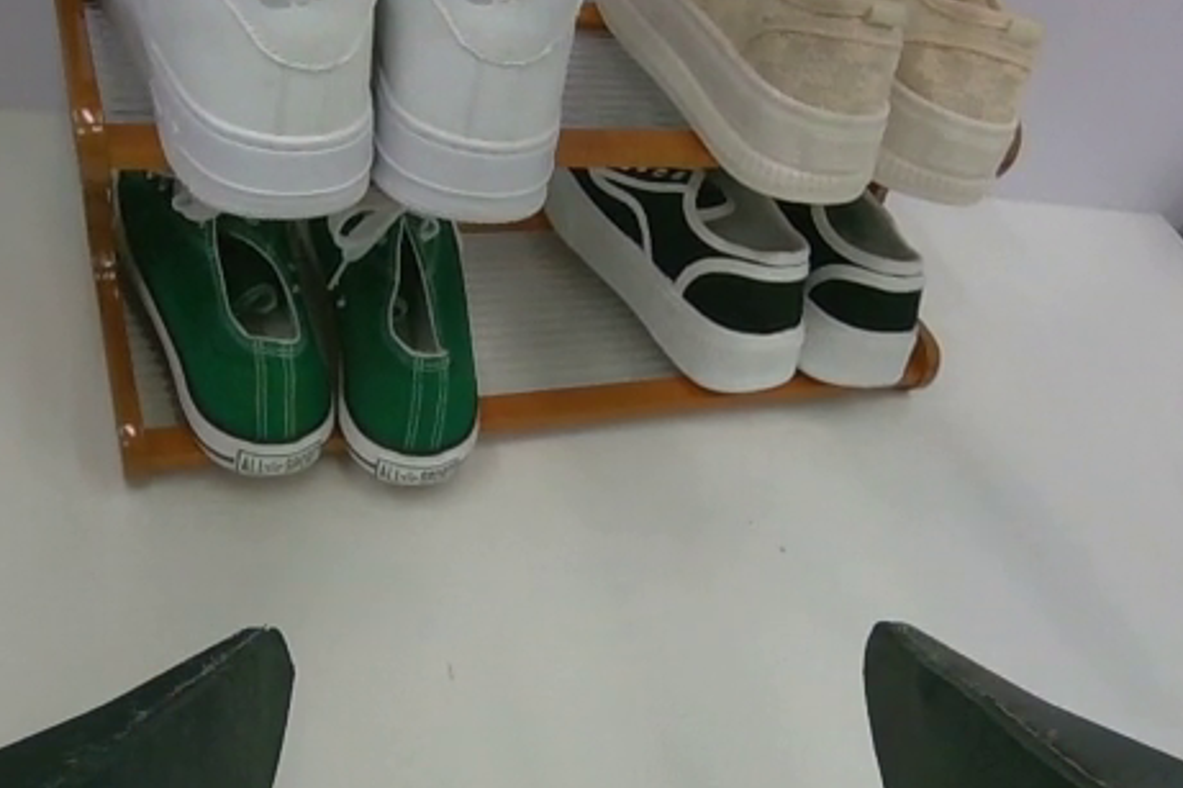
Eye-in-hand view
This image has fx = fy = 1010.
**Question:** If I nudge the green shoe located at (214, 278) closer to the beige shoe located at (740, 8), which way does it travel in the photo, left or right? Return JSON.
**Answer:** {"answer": "right"}

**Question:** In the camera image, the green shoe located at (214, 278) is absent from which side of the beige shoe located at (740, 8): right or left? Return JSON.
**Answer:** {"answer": "right"}

